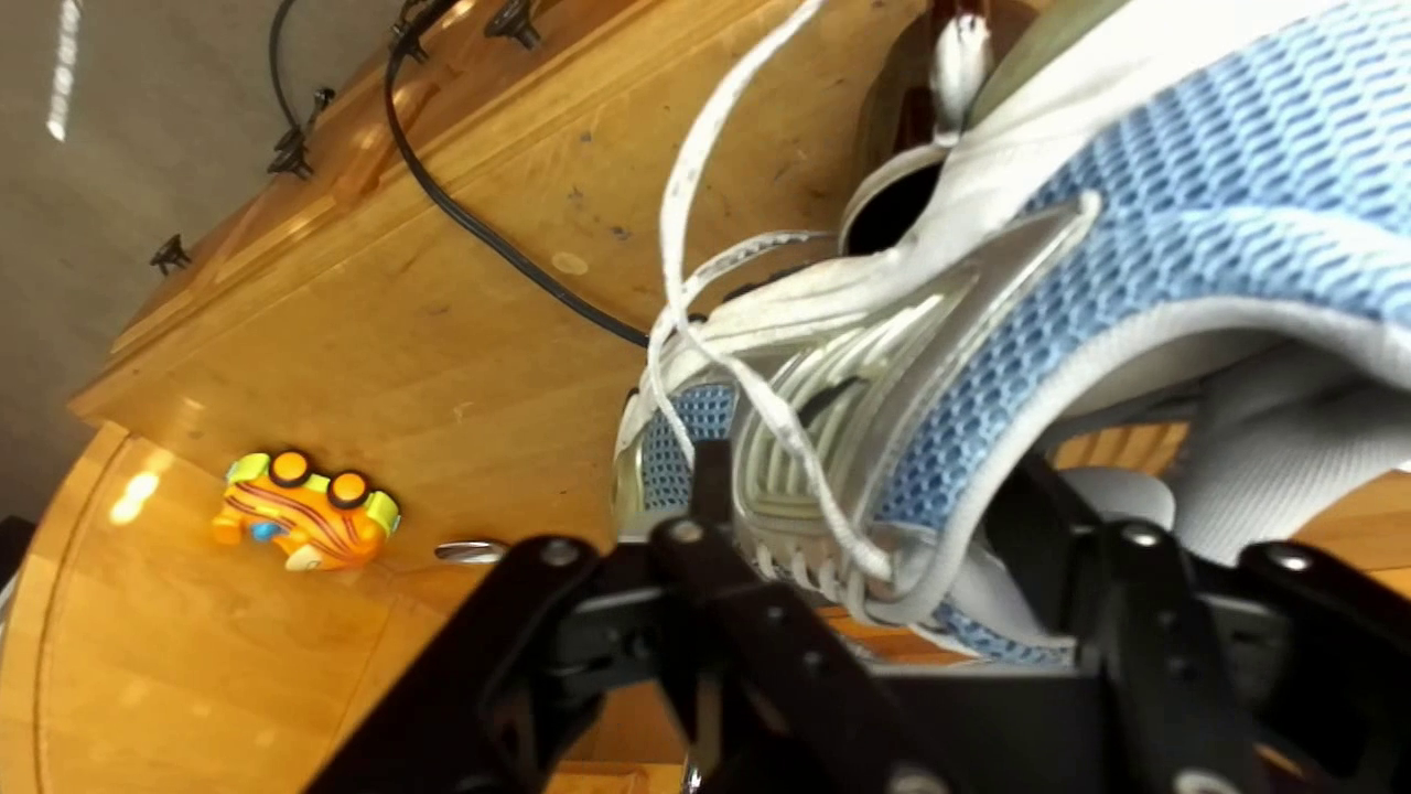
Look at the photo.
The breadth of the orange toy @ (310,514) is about 76 millimeters.
